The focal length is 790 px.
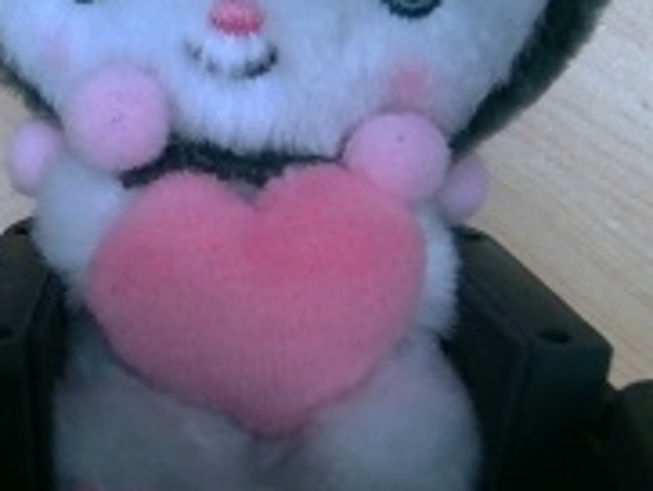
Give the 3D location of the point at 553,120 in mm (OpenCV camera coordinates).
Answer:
(52, -29, 196)

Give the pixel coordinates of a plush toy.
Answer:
(261, 247)

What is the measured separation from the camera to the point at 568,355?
7.8cm

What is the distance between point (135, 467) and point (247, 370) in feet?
0.051

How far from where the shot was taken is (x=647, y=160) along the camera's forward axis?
0.656 ft

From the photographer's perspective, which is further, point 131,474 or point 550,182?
point 550,182

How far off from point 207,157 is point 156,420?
0.027 meters

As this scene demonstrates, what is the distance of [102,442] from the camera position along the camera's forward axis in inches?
3.02

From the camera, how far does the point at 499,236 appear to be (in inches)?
7.78

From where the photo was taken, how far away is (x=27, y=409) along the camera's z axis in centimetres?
7.1

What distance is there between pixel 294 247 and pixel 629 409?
0.108ft

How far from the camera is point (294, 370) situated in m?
0.076

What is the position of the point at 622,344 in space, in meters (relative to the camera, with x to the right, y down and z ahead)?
(0.069, 0.024, 0.204)

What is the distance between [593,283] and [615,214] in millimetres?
17

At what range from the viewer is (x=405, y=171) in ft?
0.262

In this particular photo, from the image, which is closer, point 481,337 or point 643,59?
point 481,337

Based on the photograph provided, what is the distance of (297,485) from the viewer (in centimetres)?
7.9
